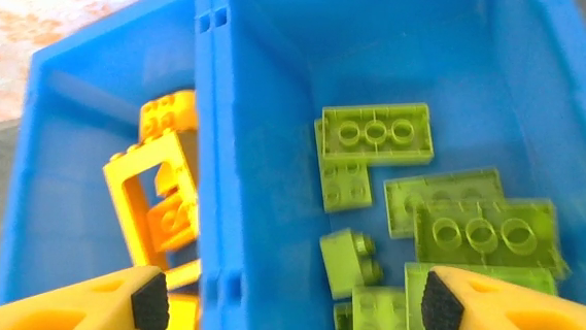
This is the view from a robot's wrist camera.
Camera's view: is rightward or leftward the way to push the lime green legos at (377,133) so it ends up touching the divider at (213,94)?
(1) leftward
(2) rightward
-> (1) leftward
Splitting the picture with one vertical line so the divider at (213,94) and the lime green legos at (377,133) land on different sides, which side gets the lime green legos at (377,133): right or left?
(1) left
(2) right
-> (2) right
